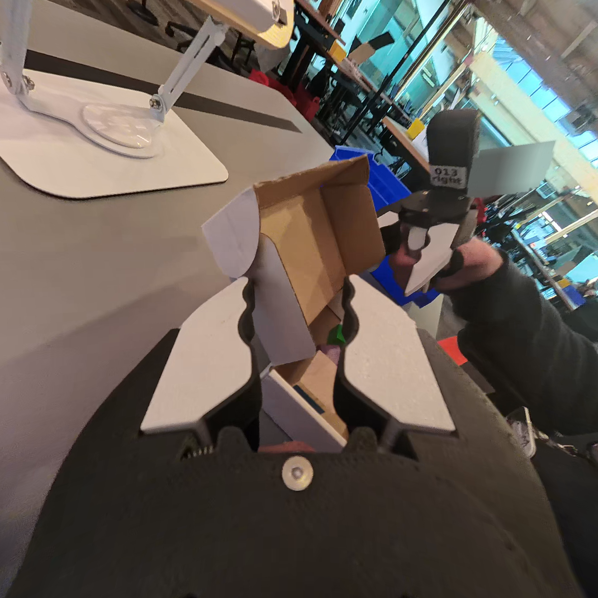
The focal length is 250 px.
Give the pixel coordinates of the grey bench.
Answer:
(96,258)

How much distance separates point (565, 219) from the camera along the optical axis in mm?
4986

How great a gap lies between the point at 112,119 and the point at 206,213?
0.138m

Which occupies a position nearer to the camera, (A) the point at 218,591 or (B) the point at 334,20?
(A) the point at 218,591

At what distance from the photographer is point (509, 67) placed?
192.76 inches

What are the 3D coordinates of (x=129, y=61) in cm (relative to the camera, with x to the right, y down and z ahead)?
(-25.7, -36.0, 38.1)

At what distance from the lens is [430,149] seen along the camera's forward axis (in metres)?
0.267

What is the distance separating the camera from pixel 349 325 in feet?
0.327

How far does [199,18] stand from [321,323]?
179.77 inches

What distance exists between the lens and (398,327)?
0.299ft

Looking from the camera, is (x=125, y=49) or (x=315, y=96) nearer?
(x=125, y=49)

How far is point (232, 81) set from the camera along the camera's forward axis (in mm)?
585

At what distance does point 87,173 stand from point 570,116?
787.3 centimetres

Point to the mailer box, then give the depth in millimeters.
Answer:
(311, 246), 223 millimeters

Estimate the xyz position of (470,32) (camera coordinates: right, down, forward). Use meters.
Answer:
(3.313, -5.139, 4.839)

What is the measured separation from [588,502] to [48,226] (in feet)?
1.640

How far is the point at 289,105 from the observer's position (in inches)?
29.62

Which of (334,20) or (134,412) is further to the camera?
(334,20)

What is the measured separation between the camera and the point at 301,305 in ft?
0.655
